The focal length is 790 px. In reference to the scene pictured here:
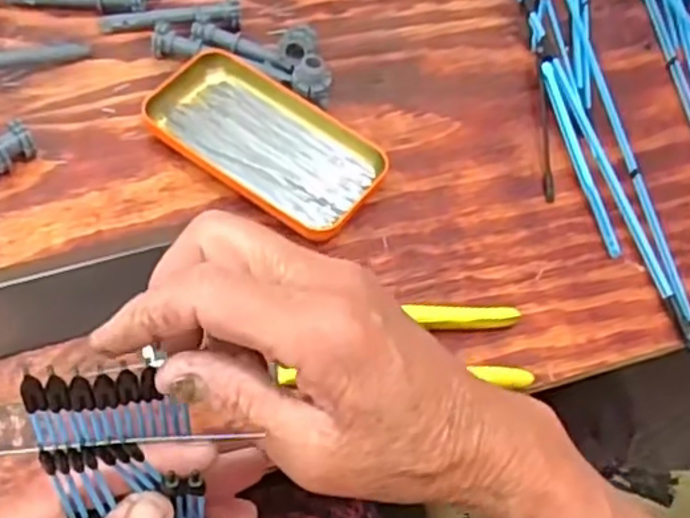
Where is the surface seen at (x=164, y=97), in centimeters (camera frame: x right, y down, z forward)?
(-11.5, -10.2, 49.8)

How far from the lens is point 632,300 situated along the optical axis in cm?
47.9

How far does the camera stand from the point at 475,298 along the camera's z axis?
0.466 meters

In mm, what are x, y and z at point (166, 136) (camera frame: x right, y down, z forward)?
(-111, -77, 490)

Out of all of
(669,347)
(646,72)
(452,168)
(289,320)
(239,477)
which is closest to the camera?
(289,320)

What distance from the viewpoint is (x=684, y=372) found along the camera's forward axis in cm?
107.3

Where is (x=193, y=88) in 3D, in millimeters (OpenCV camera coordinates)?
(-99, -112, 517)

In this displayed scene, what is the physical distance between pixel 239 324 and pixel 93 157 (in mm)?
275

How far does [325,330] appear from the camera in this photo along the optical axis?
0.248 meters

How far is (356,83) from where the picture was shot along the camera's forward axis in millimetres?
543

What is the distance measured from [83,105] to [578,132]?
1.054ft

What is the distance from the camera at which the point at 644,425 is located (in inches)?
44.86

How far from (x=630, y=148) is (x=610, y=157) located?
1.5cm

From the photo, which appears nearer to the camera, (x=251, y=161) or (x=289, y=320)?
(x=289, y=320)

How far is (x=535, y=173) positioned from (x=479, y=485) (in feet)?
0.953

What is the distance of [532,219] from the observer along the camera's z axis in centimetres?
50.2

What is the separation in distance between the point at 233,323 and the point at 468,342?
0.230 metres

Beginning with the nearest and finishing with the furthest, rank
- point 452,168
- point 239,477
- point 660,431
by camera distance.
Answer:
1. point 239,477
2. point 452,168
3. point 660,431

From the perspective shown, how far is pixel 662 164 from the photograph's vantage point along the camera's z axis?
1.776 ft

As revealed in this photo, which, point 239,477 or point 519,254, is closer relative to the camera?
point 239,477

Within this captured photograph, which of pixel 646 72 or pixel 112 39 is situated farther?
pixel 646 72

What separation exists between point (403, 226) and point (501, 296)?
71mm

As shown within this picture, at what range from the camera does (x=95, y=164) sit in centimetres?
47.9
